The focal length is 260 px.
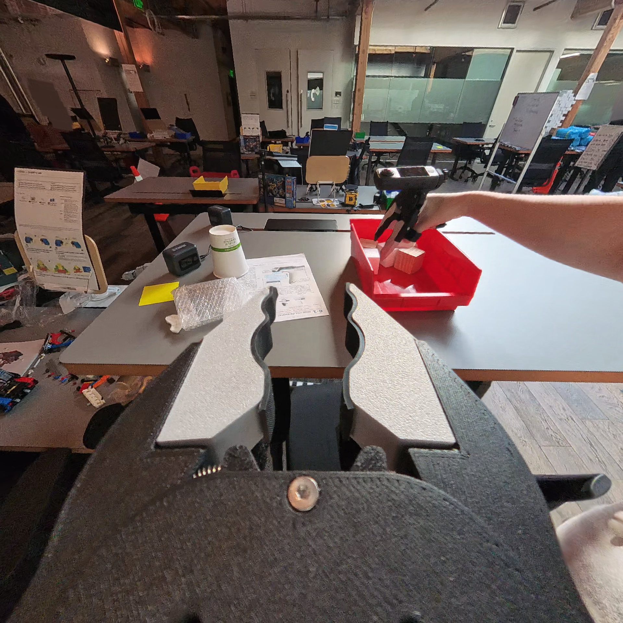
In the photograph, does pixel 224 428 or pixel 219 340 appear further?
pixel 219 340

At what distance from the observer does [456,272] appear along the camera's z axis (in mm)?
569

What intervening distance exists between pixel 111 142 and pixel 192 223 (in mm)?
5002

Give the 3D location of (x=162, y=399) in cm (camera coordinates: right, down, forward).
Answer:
(-4.2, 2.5, 7.3)

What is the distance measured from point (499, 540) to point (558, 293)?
0.80m

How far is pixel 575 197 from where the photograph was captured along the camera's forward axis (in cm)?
36.2

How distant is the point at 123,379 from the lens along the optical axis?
0.85 m

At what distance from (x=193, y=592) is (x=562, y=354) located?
24.92 inches

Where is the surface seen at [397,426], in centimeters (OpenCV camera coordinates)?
(2.2, 2.9, 6.6)

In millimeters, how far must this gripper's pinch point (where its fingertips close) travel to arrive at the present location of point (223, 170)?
3323

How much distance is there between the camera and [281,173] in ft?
6.58

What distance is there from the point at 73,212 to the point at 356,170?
356.1cm

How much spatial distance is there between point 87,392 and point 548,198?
3.903 ft

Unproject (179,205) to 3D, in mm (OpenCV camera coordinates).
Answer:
(-1090, -876, 2161)

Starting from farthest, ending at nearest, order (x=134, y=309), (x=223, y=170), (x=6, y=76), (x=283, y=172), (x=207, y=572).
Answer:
(x=6, y=76), (x=223, y=170), (x=283, y=172), (x=134, y=309), (x=207, y=572)

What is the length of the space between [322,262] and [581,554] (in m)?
0.66

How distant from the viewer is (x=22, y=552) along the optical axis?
50.6cm

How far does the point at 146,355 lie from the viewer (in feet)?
1.50

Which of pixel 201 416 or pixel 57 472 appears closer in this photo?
pixel 201 416

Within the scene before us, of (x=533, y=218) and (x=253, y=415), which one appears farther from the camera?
(x=533, y=218)

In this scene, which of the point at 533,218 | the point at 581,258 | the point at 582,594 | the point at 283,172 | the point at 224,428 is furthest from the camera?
the point at 283,172

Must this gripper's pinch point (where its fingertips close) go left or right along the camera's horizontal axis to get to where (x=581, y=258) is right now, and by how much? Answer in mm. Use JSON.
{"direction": "right", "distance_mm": 377}

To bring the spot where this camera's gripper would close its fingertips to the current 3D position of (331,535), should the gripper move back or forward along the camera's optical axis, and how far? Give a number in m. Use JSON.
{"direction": "back", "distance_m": 0.108}

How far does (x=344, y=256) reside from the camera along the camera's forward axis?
2.465 feet

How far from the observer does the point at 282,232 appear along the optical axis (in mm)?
884

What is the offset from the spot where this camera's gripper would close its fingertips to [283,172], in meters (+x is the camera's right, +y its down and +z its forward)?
(-0.214, -1.051, 1.850)

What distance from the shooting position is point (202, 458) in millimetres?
61
